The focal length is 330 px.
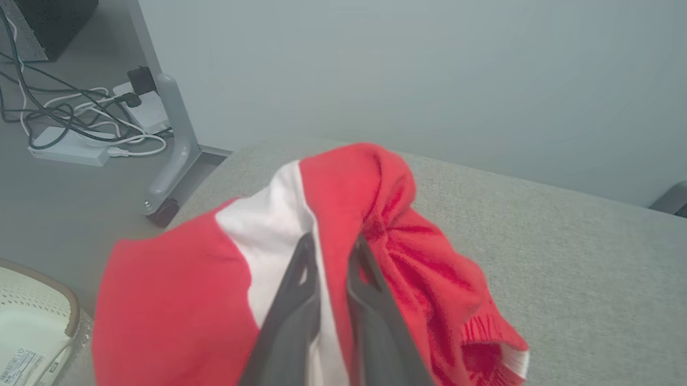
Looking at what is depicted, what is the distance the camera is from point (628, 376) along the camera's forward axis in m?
0.191

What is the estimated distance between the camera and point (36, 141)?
2.720 ft

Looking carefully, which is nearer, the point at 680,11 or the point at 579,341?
the point at 579,341

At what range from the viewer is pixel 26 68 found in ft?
3.527

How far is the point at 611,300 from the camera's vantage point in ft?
0.754

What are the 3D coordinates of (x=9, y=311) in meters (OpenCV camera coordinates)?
(-0.590, 0.207, 0.534)

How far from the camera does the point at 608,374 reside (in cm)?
19.2

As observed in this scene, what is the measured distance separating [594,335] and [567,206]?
131 mm

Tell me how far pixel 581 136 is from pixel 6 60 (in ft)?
5.169

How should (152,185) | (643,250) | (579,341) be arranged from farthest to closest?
1. (152,185)
2. (643,250)
3. (579,341)

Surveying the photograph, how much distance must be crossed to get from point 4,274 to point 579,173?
950 mm

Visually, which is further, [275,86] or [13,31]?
[13,31]

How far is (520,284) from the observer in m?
0.235

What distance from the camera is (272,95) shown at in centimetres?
60.9

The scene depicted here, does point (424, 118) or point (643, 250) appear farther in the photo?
point (424, 118)

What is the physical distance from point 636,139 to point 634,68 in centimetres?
12.7

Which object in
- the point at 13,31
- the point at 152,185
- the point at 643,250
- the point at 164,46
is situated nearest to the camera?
the point at 643,250

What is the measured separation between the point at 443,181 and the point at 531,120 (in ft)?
1.036

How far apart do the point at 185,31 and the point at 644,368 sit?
69.2 cm

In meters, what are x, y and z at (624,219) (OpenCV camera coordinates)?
(0.257, 0.024, 0.296)

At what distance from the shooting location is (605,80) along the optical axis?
1.545ft

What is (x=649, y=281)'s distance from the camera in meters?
0.244

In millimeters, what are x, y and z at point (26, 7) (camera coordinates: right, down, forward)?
(-963, -568, 982)
